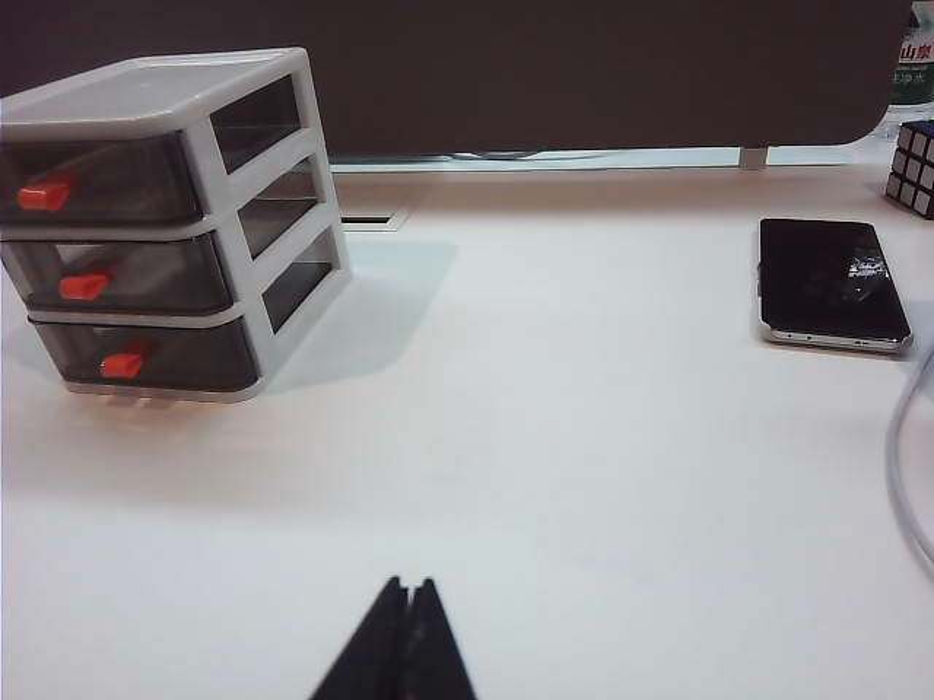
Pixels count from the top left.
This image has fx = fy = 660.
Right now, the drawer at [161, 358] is 33 centimeters from the gripper tips.
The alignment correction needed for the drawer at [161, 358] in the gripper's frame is 17 centimeters to the left and 12 centimeters down.
